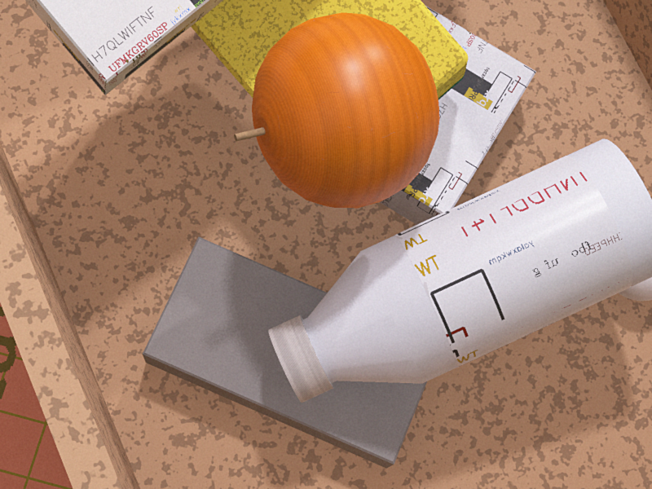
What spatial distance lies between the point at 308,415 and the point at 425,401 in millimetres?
55

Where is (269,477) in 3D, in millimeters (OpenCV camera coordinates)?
(-23, 93, 461)

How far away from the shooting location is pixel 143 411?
1.520 feet

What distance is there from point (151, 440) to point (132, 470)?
0.59 inches

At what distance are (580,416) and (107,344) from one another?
0.647 ft

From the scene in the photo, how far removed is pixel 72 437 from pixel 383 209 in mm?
194

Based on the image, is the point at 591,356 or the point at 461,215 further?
the point at 591,356

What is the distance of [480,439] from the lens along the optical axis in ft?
1.55

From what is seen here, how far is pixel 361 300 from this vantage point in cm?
41.1

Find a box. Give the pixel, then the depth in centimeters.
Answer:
(246,366), 44.9 centimeters

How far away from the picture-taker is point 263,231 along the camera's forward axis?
0.49 metres

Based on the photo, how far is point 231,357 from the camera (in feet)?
1.47

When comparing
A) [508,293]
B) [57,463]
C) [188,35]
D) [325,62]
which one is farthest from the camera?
[188,35]

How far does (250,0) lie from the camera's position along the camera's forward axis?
1.412ft

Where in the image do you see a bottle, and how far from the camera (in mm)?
(477,276), 405 mm

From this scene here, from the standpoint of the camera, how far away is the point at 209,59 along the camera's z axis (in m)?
0.51

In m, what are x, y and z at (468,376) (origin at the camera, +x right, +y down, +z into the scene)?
(0.059, 0.055, 0.479)

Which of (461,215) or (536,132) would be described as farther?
(536,132)

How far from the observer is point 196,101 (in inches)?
19.66
